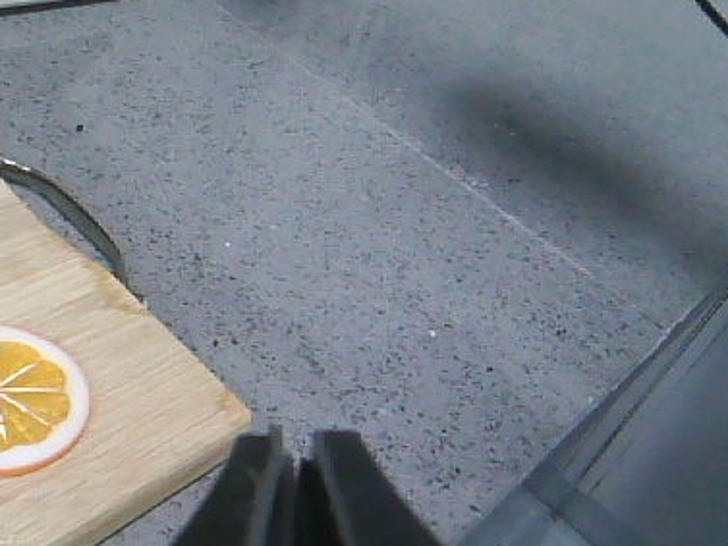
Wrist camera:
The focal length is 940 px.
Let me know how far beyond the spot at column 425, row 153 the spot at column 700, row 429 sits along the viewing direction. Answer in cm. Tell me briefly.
Roughly 66.9 cm.
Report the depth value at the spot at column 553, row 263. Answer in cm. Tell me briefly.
46.0 cm.
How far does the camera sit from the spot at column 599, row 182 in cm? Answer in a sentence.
It's about 53.6 cm away.
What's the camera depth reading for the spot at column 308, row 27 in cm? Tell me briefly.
Close to 57.1 cm.
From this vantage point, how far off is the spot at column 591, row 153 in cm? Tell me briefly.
About 55.9 cm from the camera.
